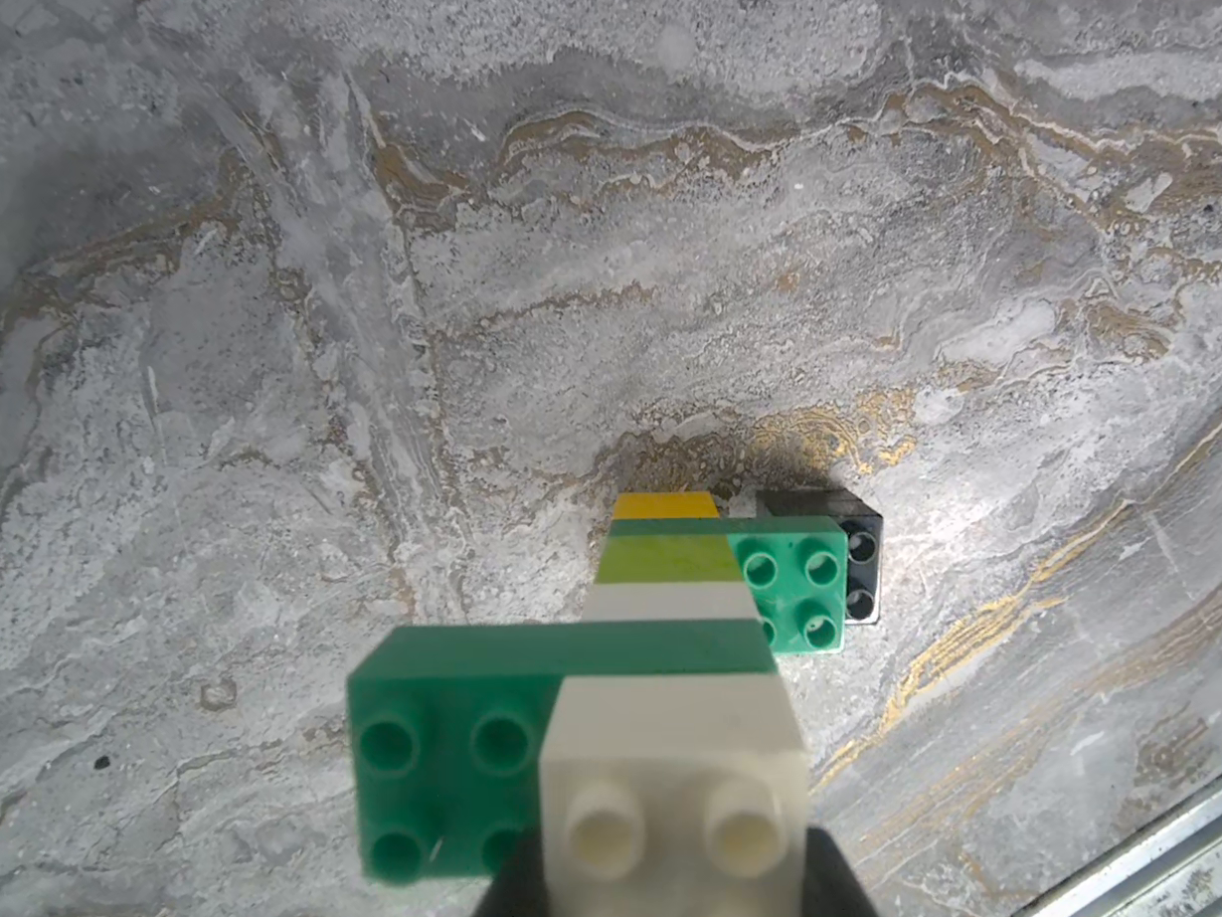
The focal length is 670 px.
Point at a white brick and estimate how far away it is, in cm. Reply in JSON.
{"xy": [670, 758], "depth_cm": 7.7}
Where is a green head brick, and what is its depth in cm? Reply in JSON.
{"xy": [451, 691], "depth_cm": 9.6}
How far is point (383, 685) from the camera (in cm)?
9.6
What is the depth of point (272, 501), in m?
0.22
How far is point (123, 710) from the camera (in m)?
0.23
